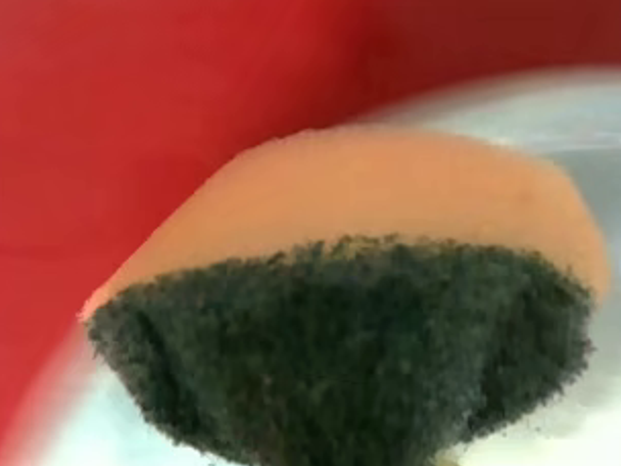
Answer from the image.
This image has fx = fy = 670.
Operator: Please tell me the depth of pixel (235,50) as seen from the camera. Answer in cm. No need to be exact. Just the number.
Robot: 11
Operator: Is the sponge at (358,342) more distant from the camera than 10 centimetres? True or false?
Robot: False.
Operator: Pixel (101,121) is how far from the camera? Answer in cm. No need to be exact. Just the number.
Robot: 11
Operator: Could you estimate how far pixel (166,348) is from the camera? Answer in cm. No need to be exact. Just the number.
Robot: 8
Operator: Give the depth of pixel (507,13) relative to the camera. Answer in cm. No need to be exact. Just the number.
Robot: 11
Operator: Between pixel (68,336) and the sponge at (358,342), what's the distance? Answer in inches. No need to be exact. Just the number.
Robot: 3
